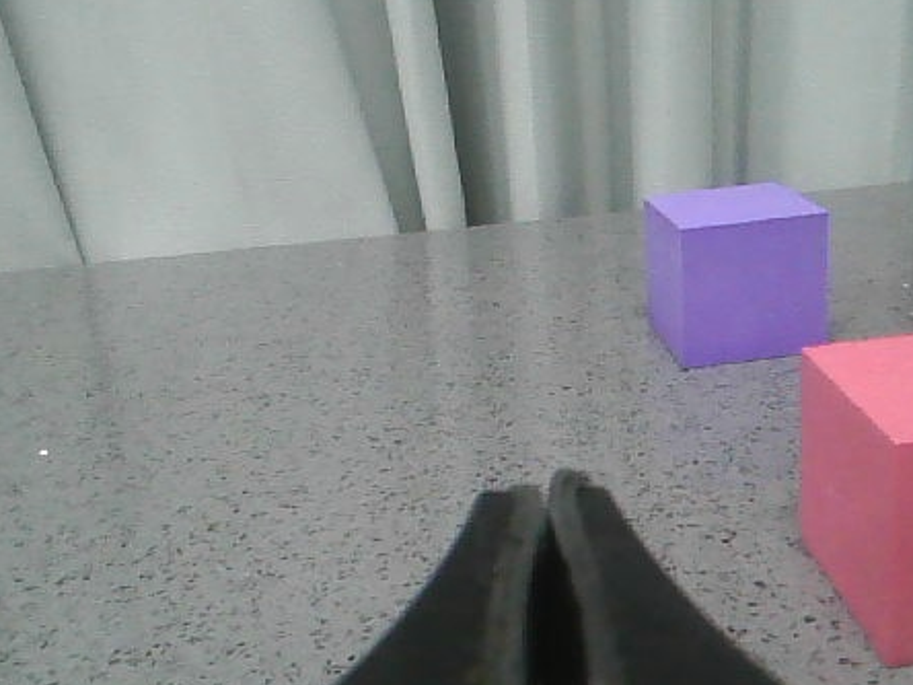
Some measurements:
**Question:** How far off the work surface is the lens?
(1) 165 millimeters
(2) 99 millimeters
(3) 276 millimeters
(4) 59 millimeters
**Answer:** 1

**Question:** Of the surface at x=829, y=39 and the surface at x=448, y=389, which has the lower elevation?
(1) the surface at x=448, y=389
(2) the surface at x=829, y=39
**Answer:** 1

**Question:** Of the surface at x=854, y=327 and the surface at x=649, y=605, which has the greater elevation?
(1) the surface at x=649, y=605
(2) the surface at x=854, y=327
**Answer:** 1

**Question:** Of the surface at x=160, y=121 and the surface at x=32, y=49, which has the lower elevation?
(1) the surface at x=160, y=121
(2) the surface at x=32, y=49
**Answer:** 1

